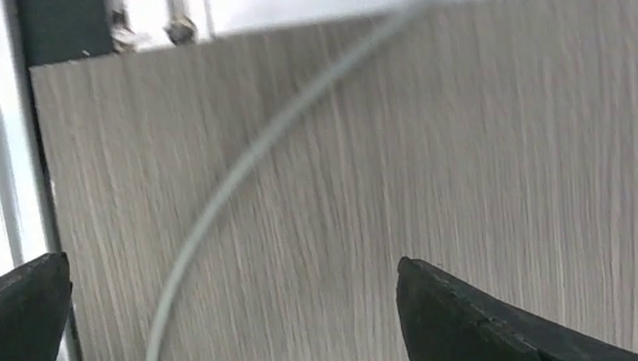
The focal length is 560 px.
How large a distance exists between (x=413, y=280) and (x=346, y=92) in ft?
0.452

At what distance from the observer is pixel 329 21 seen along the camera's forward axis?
0.850ft

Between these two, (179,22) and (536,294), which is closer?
(179,22)

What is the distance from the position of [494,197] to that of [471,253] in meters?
0.028

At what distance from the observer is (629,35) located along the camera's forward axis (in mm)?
274

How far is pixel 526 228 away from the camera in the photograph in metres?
0.276

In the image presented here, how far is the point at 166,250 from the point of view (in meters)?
0.258

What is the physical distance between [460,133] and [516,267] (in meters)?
0.069

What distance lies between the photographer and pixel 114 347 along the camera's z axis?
259 mm

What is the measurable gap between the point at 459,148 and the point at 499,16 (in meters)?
0.062

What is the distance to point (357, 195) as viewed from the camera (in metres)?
0.266

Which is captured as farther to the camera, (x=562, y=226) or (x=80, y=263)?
(x=562, y=226)

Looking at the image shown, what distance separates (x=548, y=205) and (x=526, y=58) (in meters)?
0.069

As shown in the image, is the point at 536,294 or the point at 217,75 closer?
the point at 217,75

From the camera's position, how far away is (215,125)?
257 millimetres

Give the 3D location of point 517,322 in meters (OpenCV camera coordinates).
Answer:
(0.034, 0.025, 0.102)

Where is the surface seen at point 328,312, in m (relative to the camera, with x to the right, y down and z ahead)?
(0.004, 0.064, 0.269)

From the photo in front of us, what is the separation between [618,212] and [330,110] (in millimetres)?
143

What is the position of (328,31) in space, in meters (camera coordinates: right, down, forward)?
(0.003, -0.068, 0.259)

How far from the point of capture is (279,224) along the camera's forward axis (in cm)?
26.3

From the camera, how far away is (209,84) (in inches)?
10.04
